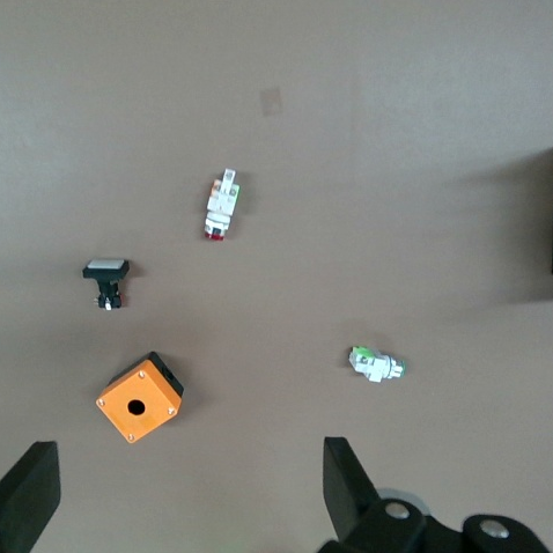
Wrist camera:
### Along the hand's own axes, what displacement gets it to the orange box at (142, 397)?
8.7 cm to the left, 11.3 cm down, 37.1 cm forward

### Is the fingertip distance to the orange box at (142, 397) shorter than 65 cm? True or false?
true

